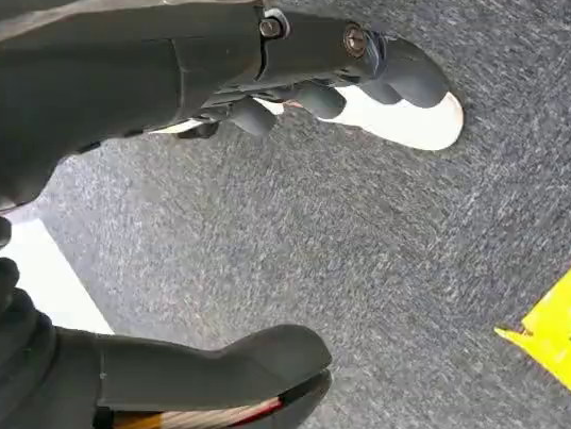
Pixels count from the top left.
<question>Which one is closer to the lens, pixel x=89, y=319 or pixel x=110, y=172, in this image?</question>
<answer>Pixel x=110, y=172.</answer>
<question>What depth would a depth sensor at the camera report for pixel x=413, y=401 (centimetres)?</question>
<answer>About 81.6 cm.</answer>
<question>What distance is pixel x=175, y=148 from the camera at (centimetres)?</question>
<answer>About 114.1 cm.</answer>
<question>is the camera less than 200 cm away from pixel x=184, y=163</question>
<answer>Yes.</answer>
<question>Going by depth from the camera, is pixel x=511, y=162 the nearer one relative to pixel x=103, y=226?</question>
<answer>Yes.</answer>
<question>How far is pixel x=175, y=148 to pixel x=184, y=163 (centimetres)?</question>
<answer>About 4.4 cm.</answer>
